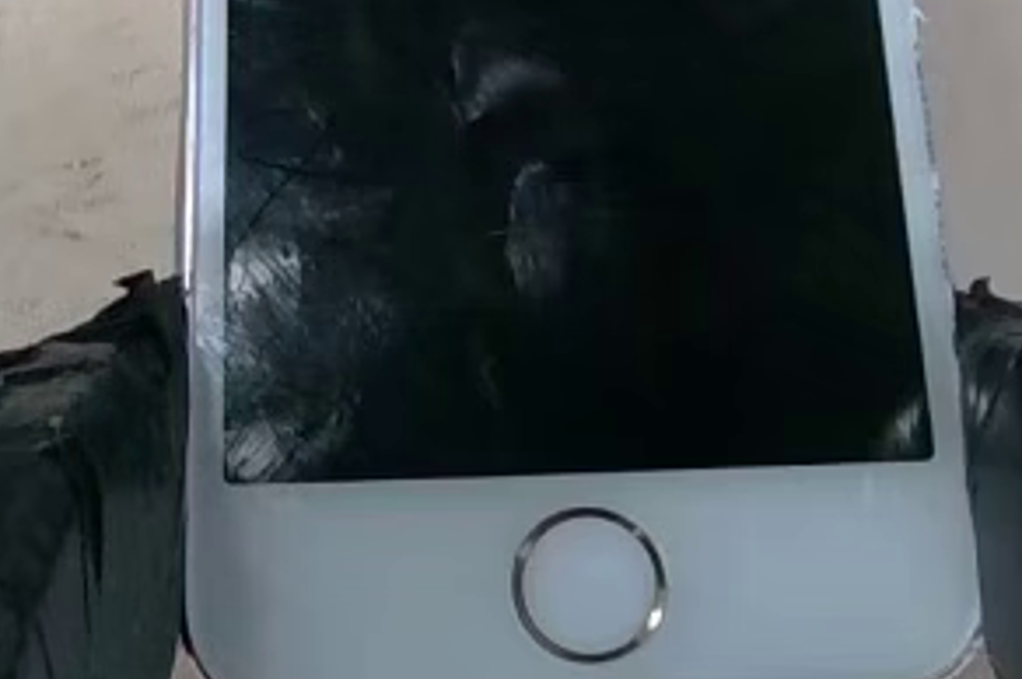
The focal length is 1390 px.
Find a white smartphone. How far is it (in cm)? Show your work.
Pixel: (575, 414)
Edge pixels: (192, 60), (916, 53)
Size in pixels = √((916 - 192)² + (60 - 53)²) = 724 px
Physical size ≈ 5.5 cm
Distance from the camera = focal length · physical size / size in pixels = 1390 · 5.5 / 724 = 10.6 cm
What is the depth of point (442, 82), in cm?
10.3
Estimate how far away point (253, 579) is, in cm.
9.4
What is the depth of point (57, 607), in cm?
6.8
